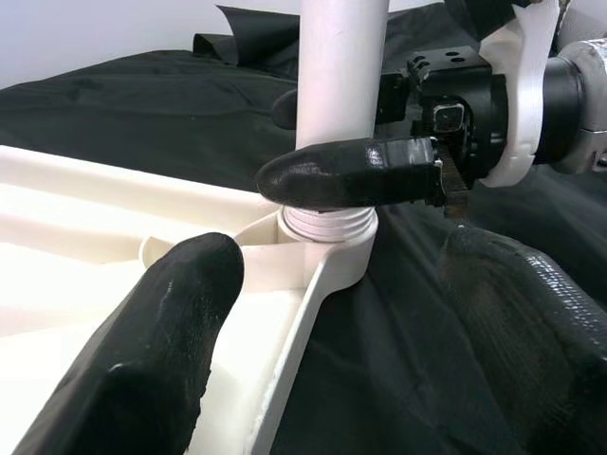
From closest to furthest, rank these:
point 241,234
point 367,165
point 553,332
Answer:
point 553,332 < point 367,165 < point 241,234

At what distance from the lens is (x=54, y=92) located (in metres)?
0.449

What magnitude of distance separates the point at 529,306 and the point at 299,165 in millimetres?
96

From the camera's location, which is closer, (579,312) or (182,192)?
(579,312)

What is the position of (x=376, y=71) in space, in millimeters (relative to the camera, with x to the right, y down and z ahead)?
(26, -62, 150)

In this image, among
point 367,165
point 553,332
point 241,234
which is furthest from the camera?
point 241,234

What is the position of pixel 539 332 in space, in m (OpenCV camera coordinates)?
(0.038, 0.017, 0.064)

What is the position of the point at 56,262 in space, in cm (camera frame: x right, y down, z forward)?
(-14.4, 1.8, 21.8)

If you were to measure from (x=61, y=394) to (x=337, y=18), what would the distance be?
0.139 m

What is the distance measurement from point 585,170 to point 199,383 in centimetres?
17.9

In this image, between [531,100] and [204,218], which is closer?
[531,100]

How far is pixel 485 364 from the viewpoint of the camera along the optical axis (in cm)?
8.1

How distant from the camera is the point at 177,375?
0.061 metres

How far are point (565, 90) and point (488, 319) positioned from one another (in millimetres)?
127

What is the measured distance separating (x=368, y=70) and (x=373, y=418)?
14.2cm

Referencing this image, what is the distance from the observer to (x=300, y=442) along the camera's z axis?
0.503 feet

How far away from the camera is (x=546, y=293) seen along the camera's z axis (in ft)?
0.211

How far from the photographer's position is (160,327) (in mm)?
63

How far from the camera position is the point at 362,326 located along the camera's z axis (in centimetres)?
19.4

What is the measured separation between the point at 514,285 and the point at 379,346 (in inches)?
4.94

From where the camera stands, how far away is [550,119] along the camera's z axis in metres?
0.159

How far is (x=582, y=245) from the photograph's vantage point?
0.217 metres

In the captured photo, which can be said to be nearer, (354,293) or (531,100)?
(531,100)
